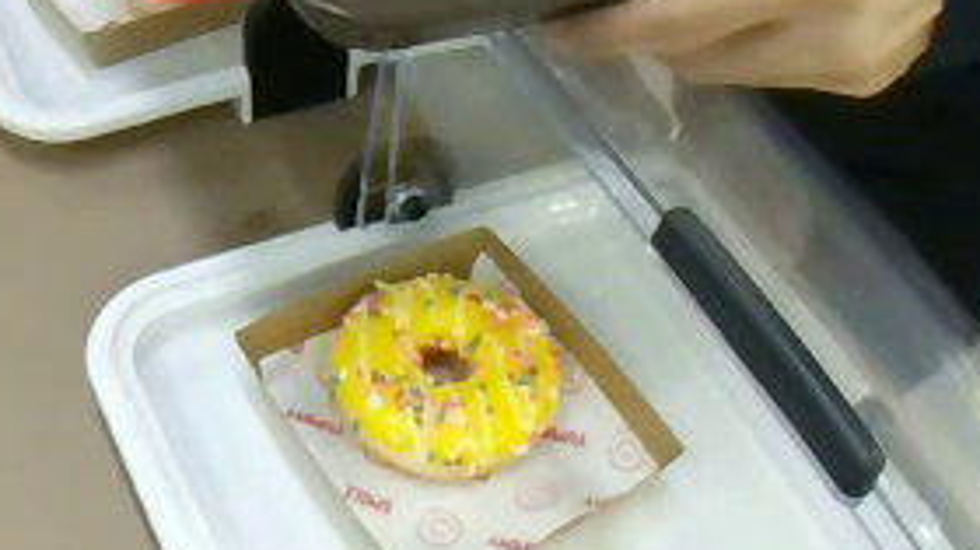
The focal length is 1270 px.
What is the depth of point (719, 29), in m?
0.351
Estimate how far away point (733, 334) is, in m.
0.536
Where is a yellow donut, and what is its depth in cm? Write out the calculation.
Location: (442, 366)
Edge pixels: (334, 376), (558, 376)
Size in pixels = 558 - 334 = 224 px
Real size ≈ 9.2 cm
Depth = focal length · real size / size in pixels = 1270 · 9.2 / 224 = 52.2 cm
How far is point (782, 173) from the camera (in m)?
0.613
